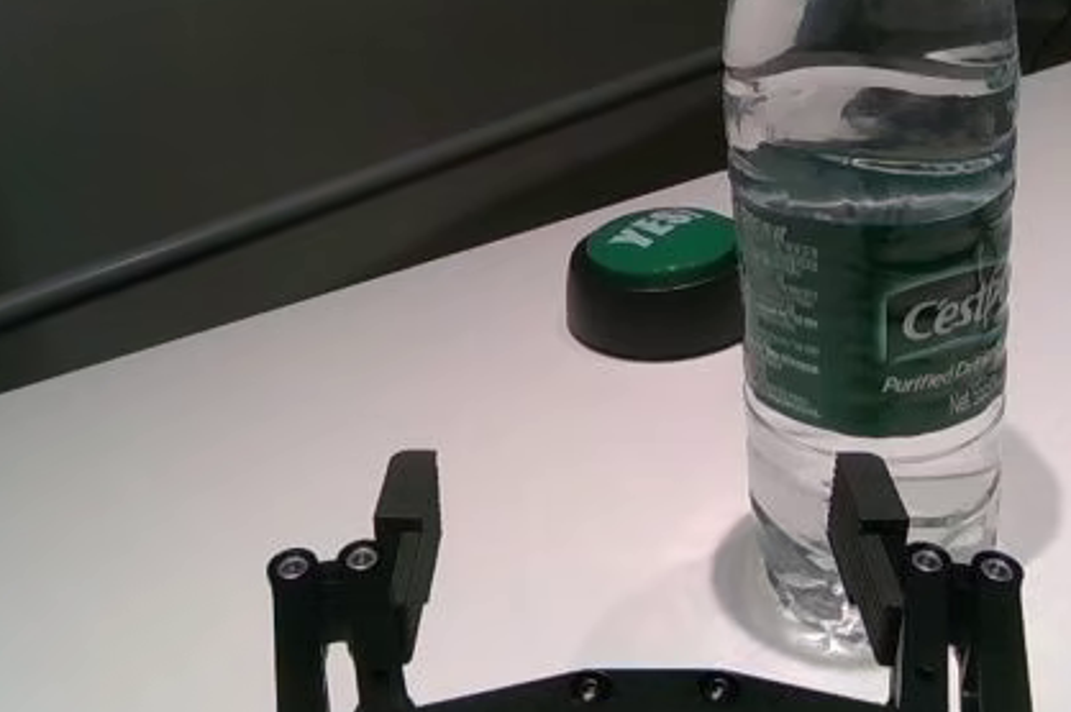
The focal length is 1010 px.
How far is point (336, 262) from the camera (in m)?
0.999
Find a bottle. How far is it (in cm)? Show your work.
Position in the image: (874, 108)
Edges: (728, 154), (1015, 154)
Apparent span = 1015 - 728 = 287 px
Actual span ≈ 6.1 cm
Depth = focal length * actual span / apparent span = 1010 * 6.1 / 287 = 21.5 cm
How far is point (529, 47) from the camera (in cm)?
104.9
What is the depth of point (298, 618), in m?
0.136
